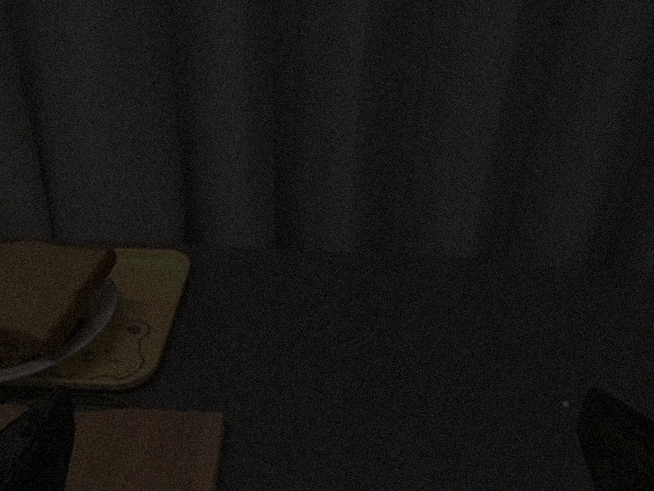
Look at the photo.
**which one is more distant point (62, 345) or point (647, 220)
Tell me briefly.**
Comparing how far point (62, 345) and point (647, 220) are from the camera, the farther is point (647, 220).

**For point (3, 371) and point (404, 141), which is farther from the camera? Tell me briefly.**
Of point (3, 371) and point (404, 141), the one farther from the camera is point (404, 141).

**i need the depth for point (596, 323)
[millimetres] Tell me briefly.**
Relative to the camera, point (596, 323) sits at a depth of 633 mm.

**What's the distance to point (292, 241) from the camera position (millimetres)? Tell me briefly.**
From the lens, point (292, 241) is about 751 mm away.

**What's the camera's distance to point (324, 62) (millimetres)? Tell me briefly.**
Seen from the camera, point (324, 62) lies at a depth of 653 mm.

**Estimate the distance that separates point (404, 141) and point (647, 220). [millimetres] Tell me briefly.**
Measured in 3D, the distance from point (404, 141) to point (647, 220) is 289 mm.

